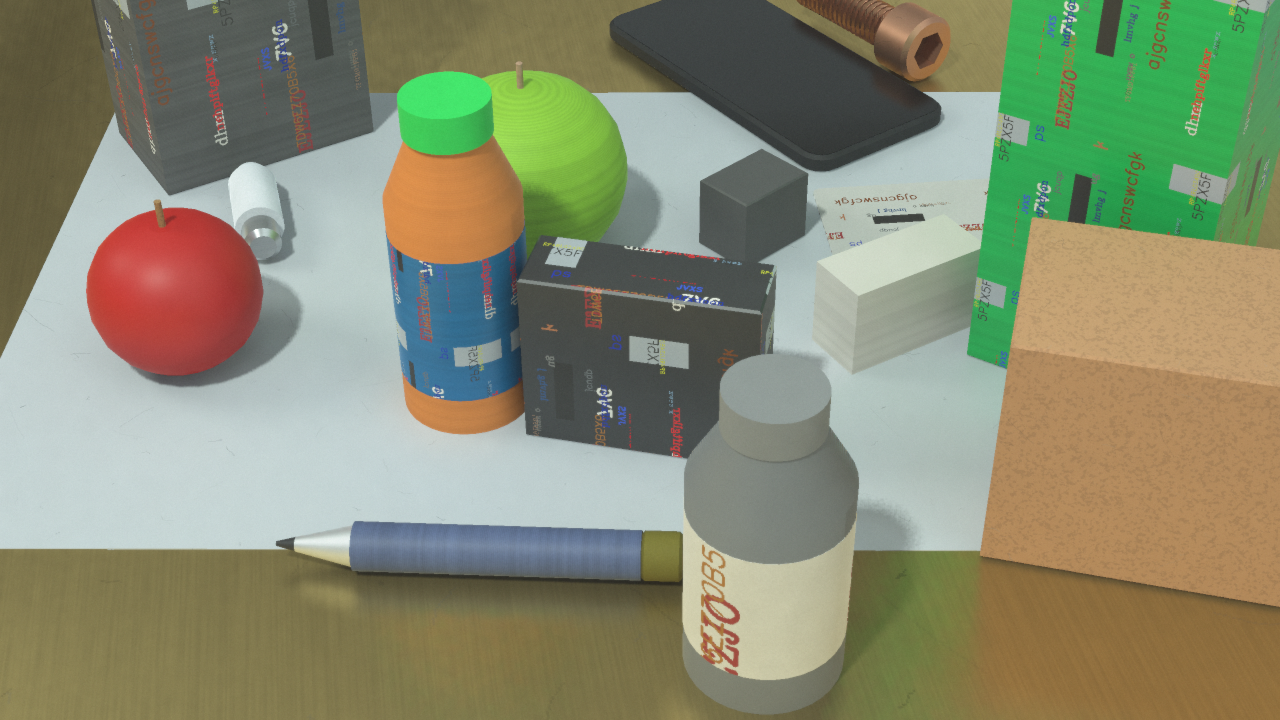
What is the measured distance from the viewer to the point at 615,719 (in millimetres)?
534

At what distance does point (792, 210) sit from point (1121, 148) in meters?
0.160

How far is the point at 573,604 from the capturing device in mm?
571

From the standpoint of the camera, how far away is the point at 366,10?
885 mm

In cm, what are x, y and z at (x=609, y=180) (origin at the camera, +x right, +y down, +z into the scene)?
(-1.1, -6.7, 68.1)

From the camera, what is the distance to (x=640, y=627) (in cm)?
56.3

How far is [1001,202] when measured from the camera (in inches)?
24.51

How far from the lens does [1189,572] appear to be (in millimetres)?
566

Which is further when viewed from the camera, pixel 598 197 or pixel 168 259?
pixel 598 197

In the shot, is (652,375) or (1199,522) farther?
(652,375)

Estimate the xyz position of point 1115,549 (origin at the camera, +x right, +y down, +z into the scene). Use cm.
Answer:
(14.8, 5.9, 56.8)

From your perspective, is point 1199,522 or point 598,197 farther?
point 598,197

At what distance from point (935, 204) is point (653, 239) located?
0.117m

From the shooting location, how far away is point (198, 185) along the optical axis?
0.761 metres

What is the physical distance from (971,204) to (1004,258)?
114 millimetres

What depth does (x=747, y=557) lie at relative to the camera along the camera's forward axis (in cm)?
49.7

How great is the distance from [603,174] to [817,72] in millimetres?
177
